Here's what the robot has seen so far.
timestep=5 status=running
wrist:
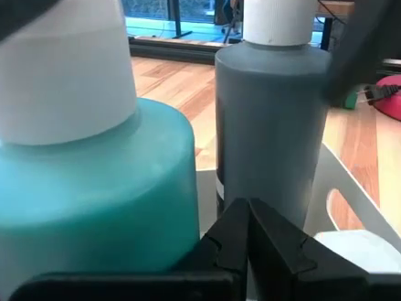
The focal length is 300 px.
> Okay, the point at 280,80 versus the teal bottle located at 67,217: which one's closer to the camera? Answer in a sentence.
Weighing the point at 280,80 against the teal bottle located at 67,217 for camera distance, the nearer is the teal bottle located at 67,217.
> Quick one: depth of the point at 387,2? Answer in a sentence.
Measured from the camera, the point at 387,2 is 7.0 cm away.
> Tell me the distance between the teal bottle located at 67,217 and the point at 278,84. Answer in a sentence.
Between the teal bottle located at 67,217 and the point at 278,84, the distance is 8.1 cm.
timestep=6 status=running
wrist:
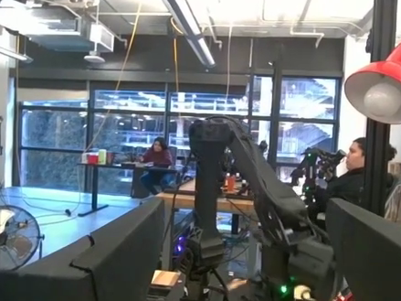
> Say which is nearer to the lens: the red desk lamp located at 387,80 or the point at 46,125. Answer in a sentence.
For the red desk lamp located at 387,80 versus the point at 46,125, closer to the camera is the red desk lamp located at 387,80.
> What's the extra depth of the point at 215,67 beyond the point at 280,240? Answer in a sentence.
From the camera, the point at 215,67 is more distant than the point at 280,240 by 426.9 cm.
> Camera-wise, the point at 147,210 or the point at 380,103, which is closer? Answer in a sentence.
In the comparison between the point at 147,210 and the point at 380,103, the closer to the camera is the point at 147,210.
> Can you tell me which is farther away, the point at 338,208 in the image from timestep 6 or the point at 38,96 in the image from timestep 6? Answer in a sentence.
When the point at 338,208 in the image from timestep 6 and the point at 38,96 in the image from timestep 6 are compared by camera distance, the farther is the point at 38,96 in the image from timestep 6.
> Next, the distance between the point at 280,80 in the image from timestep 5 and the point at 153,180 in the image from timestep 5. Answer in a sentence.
Taking depth into account, the point at 280,80 in the image from timestep 5 and the point at 153,180 in the image from timestep 5 are 6.6 cm apart.
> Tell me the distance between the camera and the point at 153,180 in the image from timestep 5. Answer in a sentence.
Seen from the camera, the point at 153,180 in the image from timestep 5 lies at a depth of 5.8 cm.
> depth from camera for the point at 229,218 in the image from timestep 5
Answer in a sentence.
The image puts the point at 229,218 in the image from timestep 5 at a depth of 8.5 cm.
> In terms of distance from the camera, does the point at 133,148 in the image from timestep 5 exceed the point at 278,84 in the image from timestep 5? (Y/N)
N
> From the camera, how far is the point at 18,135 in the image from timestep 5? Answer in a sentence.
The distance from the camera to the point at 18,135 in the image from timestep 5 is 5.8 cm.
